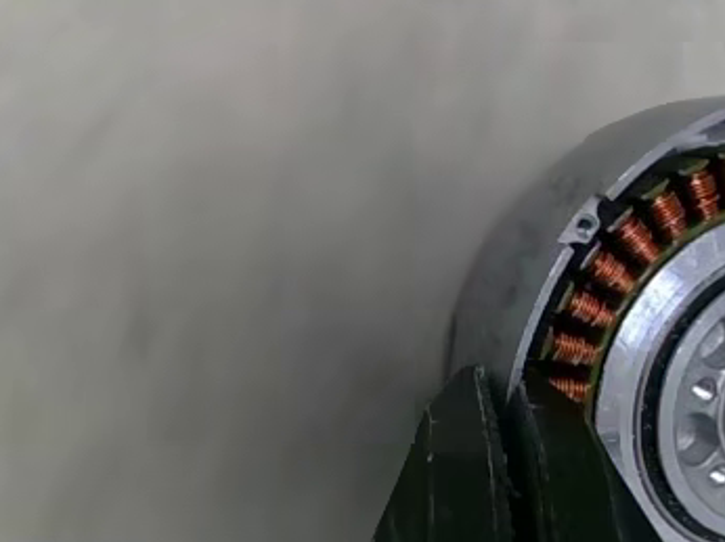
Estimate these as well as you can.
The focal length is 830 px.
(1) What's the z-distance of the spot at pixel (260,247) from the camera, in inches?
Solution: 4.7 in.
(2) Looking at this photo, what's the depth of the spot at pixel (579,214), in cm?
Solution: 9.5 cm.
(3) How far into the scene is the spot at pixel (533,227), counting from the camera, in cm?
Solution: 10.4 cm.
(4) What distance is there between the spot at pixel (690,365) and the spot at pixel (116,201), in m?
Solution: 0.077 m.
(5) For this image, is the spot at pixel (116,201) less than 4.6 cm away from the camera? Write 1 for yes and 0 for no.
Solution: 0
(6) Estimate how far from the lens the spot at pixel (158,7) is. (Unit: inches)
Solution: 4.5 in.
